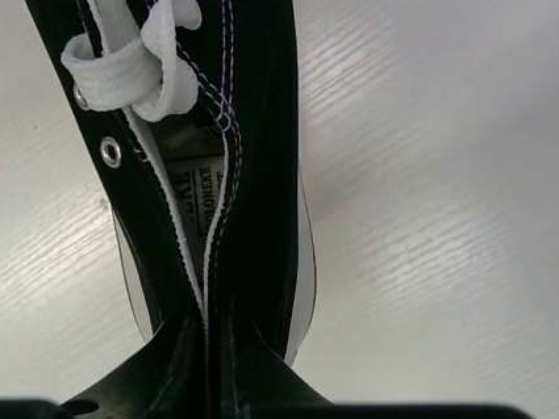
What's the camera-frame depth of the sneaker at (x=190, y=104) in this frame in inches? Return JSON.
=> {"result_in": 4.9}
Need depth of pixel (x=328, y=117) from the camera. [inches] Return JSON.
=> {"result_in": 9.8}
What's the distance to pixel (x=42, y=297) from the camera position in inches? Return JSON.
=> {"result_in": 10.5}
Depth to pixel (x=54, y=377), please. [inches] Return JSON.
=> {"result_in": 10.7}
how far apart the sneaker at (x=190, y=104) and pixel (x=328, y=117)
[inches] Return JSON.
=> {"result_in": 5.2}
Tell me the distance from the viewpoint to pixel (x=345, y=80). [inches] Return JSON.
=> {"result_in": 9.7}
